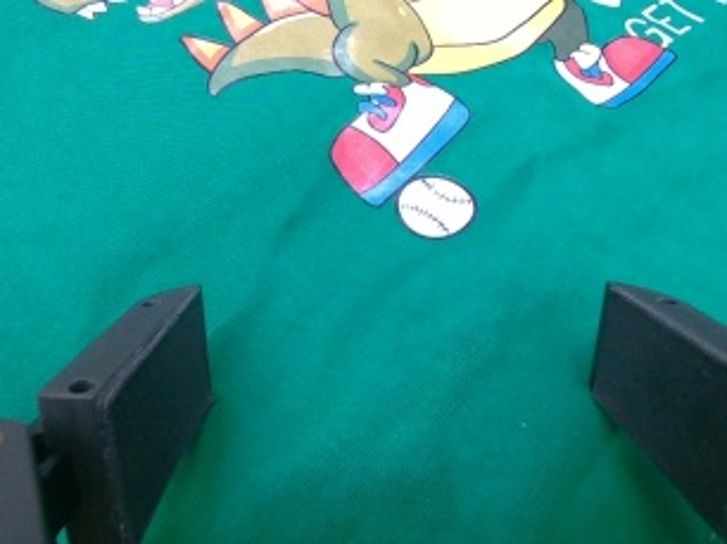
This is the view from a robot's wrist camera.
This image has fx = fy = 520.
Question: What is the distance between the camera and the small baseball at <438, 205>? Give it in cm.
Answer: 12.6 cm

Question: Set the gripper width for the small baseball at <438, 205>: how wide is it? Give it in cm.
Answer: 1.8 cm

